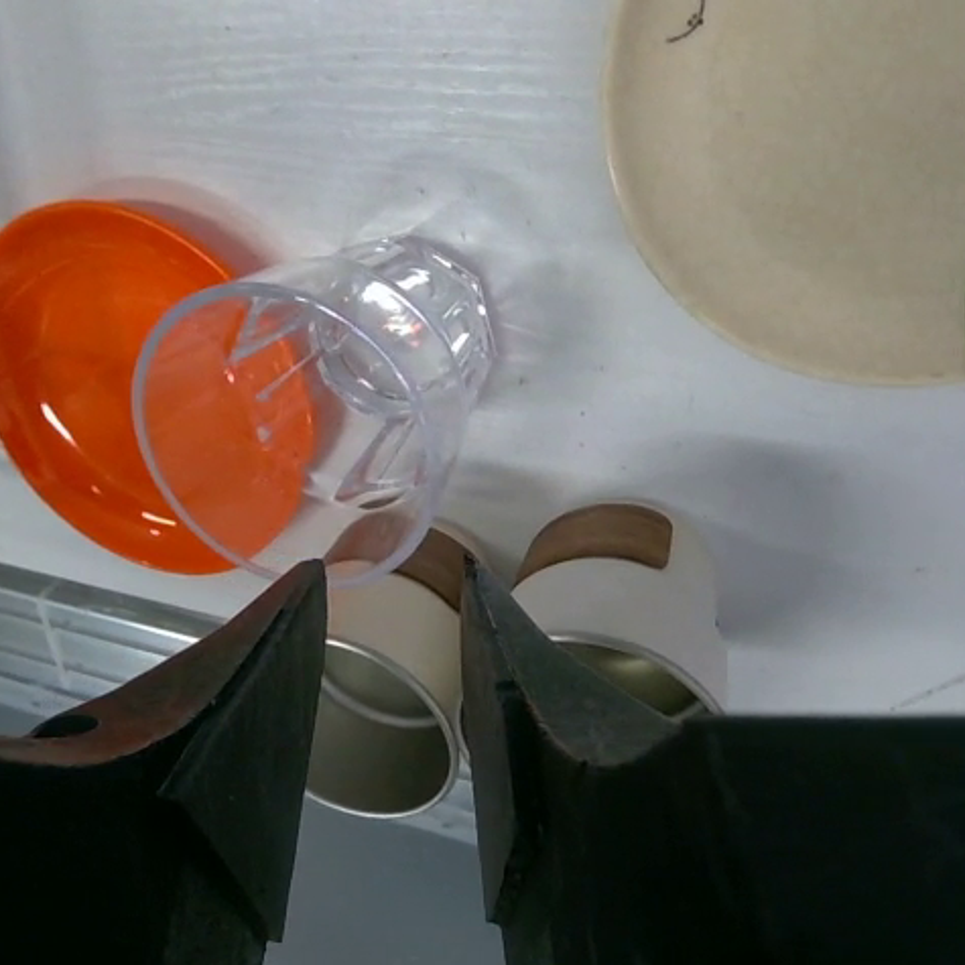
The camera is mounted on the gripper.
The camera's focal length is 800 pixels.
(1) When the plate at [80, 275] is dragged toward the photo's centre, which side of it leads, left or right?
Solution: Right
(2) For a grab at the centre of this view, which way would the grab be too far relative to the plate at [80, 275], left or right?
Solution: Right
